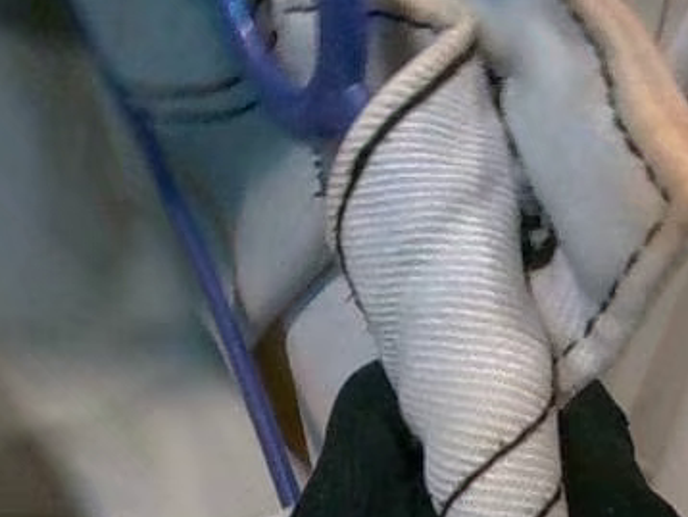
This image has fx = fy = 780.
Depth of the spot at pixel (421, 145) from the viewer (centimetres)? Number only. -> 6.4
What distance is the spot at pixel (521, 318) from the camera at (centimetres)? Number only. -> 6.2
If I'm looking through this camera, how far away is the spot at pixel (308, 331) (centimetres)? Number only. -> 12.2
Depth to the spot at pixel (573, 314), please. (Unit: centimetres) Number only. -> 6.6
